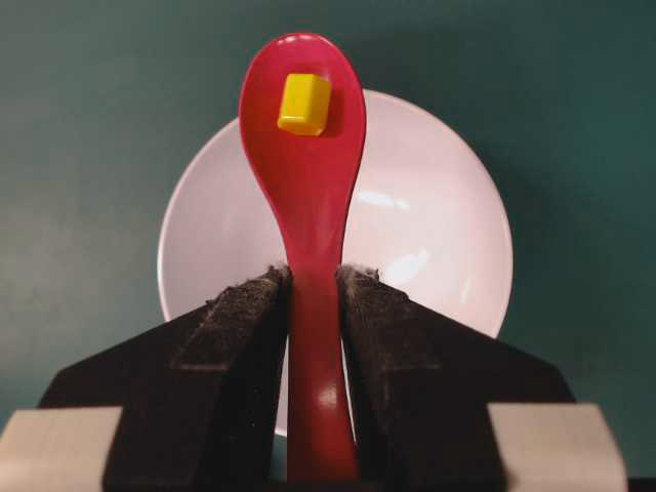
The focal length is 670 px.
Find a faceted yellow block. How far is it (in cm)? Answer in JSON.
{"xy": [303, 104], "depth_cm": 16.7}
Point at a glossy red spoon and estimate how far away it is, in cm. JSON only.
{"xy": [306, 174], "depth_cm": 17.1}
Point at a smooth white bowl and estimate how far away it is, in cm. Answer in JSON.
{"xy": [431, 227], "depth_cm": 32.1}
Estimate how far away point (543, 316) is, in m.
0.331
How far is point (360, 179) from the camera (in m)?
0.335
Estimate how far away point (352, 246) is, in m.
0.337
